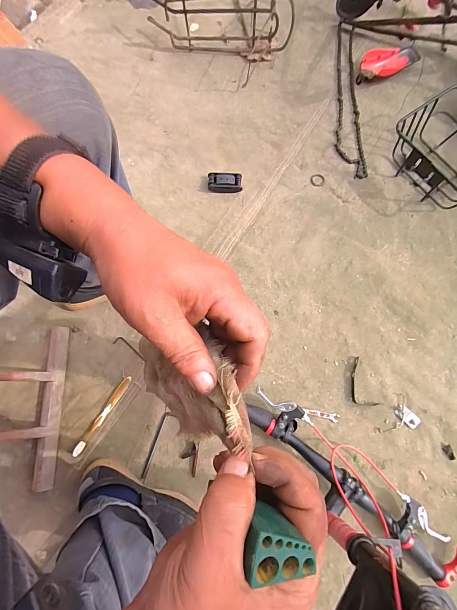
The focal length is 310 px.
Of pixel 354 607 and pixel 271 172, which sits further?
pixel 271 172

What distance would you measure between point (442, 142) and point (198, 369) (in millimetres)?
948

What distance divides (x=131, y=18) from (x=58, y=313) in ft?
2.89

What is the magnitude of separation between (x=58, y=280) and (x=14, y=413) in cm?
59.3

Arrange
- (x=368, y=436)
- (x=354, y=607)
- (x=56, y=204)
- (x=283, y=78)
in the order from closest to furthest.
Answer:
(x=56, y=204) → (x=354, y=607) → (x=368, y=436) → (x=283, y=78)

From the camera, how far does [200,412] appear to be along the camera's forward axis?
8.93 inches

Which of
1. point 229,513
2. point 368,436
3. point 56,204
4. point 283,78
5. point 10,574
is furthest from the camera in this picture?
point 283,78

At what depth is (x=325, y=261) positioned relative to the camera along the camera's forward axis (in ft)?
2.44

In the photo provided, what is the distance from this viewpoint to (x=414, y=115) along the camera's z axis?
28.33 inches

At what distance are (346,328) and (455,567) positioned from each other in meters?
0.49

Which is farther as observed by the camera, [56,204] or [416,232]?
[416,232]

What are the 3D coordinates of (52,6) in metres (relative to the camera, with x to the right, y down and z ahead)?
(-0.520, -0.883, 0.908)

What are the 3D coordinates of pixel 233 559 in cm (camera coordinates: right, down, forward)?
(0.2, 11.4, 13.8)

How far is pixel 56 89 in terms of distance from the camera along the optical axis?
0.27 meters

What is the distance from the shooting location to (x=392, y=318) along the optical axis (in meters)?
0.72

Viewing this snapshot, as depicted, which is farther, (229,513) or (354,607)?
(354,607)

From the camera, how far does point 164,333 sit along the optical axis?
185 mm

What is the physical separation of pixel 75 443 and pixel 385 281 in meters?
0.78

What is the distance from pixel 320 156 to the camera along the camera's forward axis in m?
0.81

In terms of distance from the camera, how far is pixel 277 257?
0.75 meters

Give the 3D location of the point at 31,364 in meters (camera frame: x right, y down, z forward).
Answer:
(-0.431, 0.131, 0.671)

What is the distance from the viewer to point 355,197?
0.78 metres

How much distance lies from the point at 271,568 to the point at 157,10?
119.9cm
